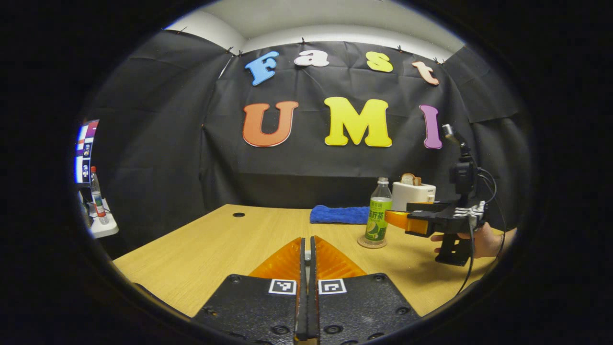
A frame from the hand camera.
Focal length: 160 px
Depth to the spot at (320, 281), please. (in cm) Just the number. 7
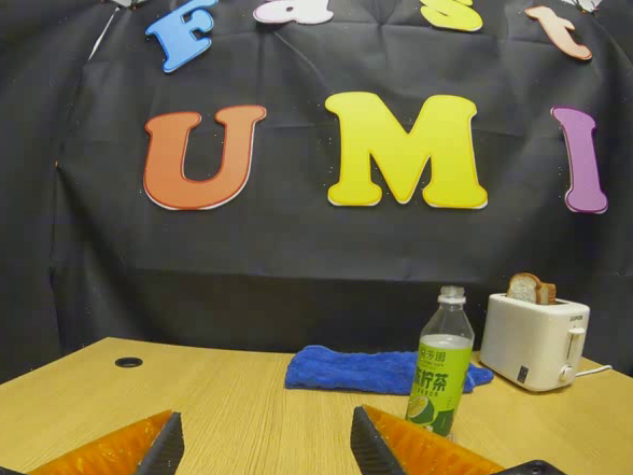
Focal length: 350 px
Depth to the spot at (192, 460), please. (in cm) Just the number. 27
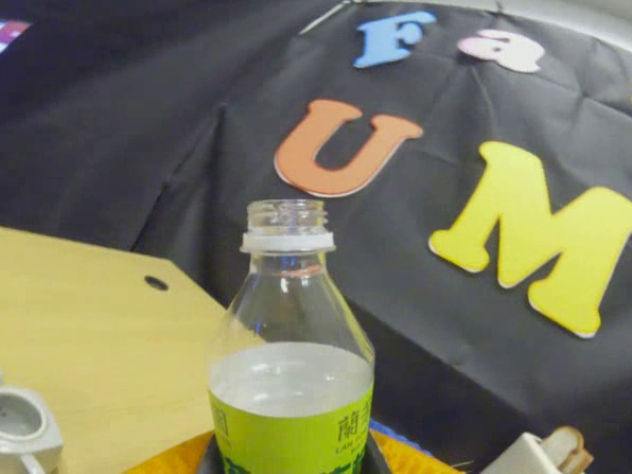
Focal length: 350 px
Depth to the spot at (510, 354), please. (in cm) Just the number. 43
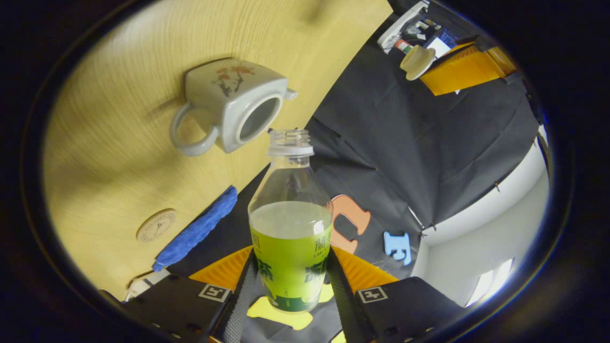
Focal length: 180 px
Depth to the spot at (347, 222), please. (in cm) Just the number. 76
